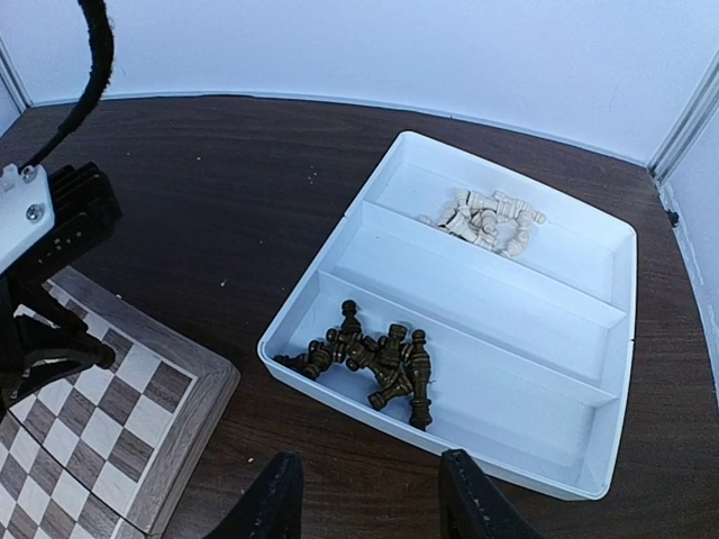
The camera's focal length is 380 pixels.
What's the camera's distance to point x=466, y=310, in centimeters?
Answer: 31.2 cm
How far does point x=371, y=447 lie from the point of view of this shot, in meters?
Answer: 0.253 m
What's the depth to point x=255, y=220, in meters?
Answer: 0.359 m
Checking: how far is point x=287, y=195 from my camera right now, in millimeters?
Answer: 377 mm
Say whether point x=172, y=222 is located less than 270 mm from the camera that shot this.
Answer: nope
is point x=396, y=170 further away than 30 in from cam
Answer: nope
